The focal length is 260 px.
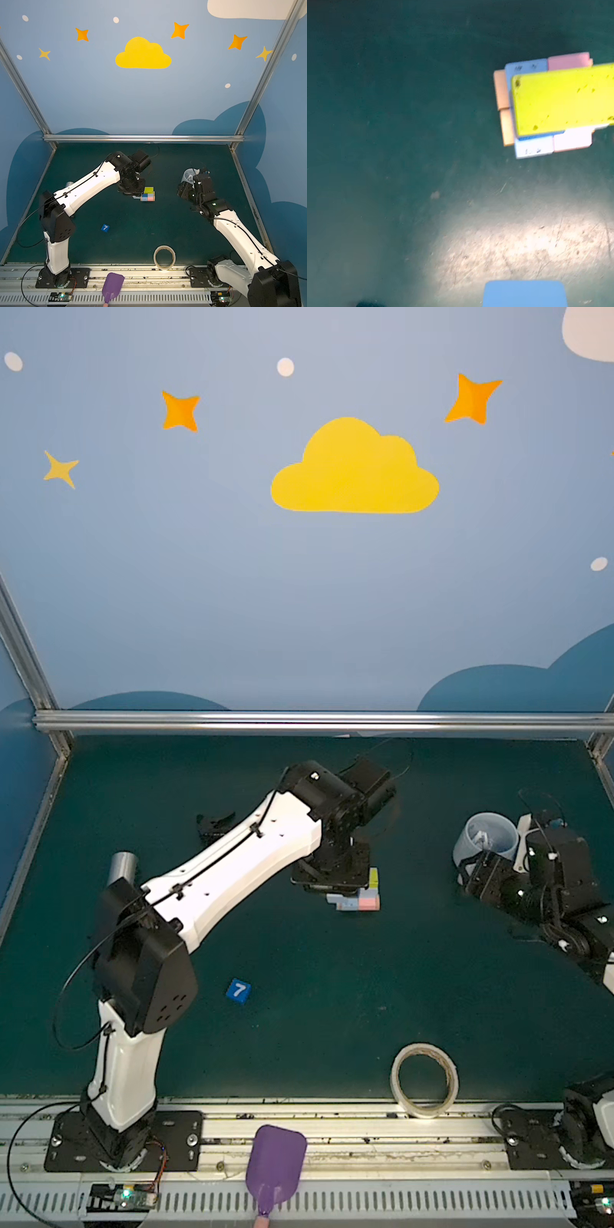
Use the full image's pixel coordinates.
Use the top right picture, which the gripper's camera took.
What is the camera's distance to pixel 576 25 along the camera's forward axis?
20.5 centimetres

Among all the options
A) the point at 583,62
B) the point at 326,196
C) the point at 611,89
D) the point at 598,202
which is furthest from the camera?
the point at 326,196

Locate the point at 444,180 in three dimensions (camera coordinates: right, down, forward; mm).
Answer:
(-12, 24, 235)

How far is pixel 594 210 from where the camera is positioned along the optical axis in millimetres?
222

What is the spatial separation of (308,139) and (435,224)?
0.380ft

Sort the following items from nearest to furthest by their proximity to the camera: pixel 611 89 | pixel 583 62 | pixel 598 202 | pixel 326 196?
pixel 611 89 → pixel 583 62 → pixel 598 202 → pixel 326 196

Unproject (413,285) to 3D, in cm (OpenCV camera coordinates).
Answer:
(-4.5, 12.1, 25.4)

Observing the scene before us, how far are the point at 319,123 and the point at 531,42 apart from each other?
0.573 ft

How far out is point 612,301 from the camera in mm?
232

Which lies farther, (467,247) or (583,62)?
(467,247)

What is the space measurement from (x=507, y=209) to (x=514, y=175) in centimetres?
3.0

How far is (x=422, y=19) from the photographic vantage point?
22.0 cm

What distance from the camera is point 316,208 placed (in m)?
0.25

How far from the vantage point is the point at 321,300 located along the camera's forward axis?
26.6cm

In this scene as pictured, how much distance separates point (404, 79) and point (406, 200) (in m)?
0.09

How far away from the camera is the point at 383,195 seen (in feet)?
0.80

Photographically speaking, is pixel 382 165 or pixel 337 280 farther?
pixel 337 280

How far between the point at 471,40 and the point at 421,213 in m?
0.14

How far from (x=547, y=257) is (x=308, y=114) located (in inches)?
9.04

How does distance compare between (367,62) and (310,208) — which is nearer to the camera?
(367,62)

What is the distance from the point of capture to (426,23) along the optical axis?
0.721ft

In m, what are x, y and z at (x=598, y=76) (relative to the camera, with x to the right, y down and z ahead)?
(0.077, -0.040, 0.141)

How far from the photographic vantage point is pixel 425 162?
23.5cm
